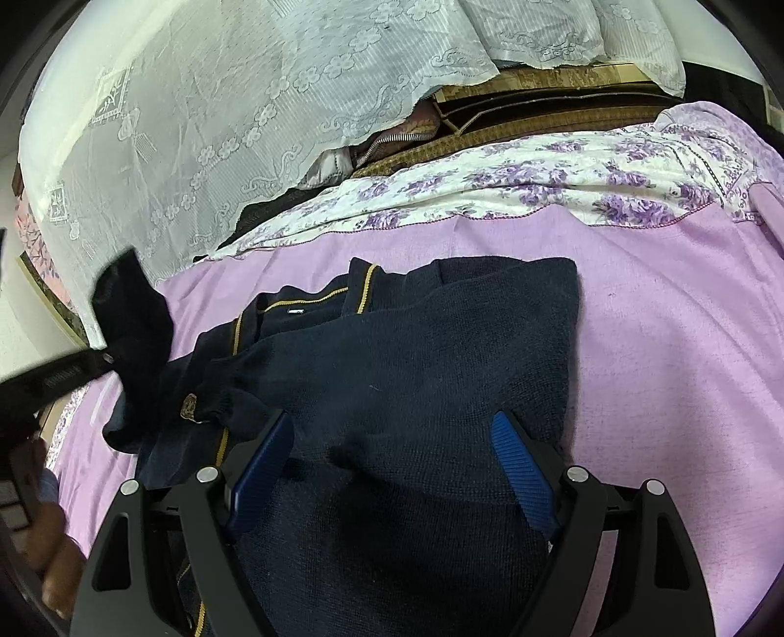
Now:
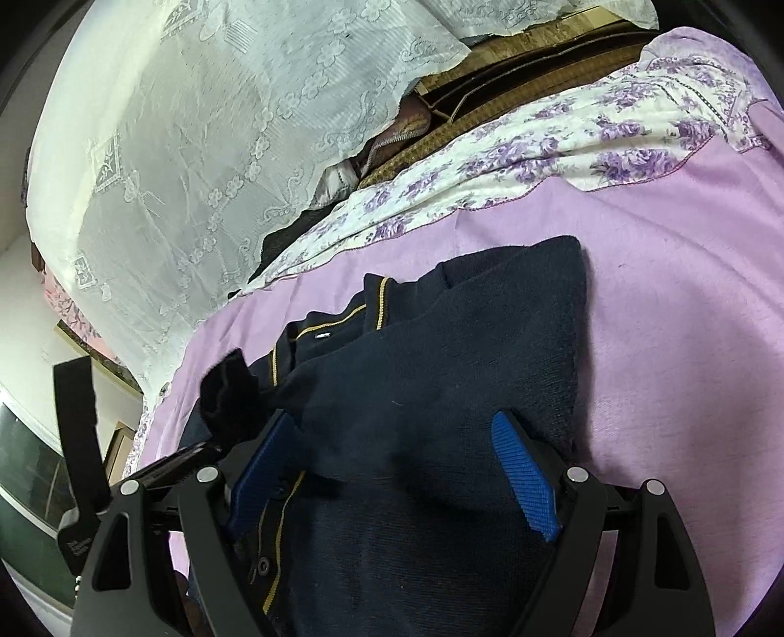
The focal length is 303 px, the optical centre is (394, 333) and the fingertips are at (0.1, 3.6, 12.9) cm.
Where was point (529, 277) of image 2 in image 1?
[529, 287]
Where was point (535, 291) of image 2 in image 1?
[534, 301]
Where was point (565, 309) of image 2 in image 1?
[563, 320]
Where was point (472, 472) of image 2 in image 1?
[459, 463]
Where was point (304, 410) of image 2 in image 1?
[269, 384]
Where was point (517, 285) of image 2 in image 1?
[516, 292]
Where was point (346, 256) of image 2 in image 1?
[332, 237]
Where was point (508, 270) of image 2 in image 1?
[508, 277]
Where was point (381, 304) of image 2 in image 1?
[366, 290]
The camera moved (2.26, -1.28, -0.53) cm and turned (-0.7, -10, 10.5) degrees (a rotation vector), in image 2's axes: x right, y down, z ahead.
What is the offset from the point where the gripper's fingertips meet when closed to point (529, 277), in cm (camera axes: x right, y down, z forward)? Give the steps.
In image 1: (529, 287)
Lens distortion: small
Without the rotation = (529, 287) rotated by (0.7, 10, -10.5) degrees = (586, 247)
Disparity in x = 586 - 529 = 57 px
Pixels from centre = 586 - 394 = 192 px
Depth = (focal length * move right - pixels from centre * move ahead) / disparity = (303 * 2.26 - 192 * (-0.53)) / 57 = (684.78 - (-101.76)) / 57 = 786.54 / 57 = 13.8 cm
Right of the camera ~ 6.7 cm
Down from the camera ~ -2.8 cm
Offset = (right, down, depth) - fingertips = (6.7, -2.8, 13.8) - (0.1, 3.6, 12.9) = (6.6, -6.4, 0.9) cm
Between the fingers? no
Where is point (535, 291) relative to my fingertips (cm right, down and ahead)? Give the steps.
In image 1: (534, 301)
Lens distortion: small
Without the rotation = (534, 301) rotated by (0.7, 10, -10.5) degrees = (595, 261)
Disparity in x = 595 - 535 = 60 px
Pixels from centre = 595 - 394 = 201 px
Depth = (focal length * move right - pixels from centre * move ahead) / disparity = (303 * 2.26 - 201 * (-0.53)) / 60 = (684.78 - (-106.53)) / 60 = 791.31 / 60 = 13.2 cm
Right of the camera ~ 6.7 cm
Down from the camera ~ -2.0 cm
Offset = (right, down, depth) - fingertips = (6.7, -2.0, 13.2) - (0.1, 3.6, 12.9) = (6.6, -5.6, 0.3) cm
Between the fingers? no
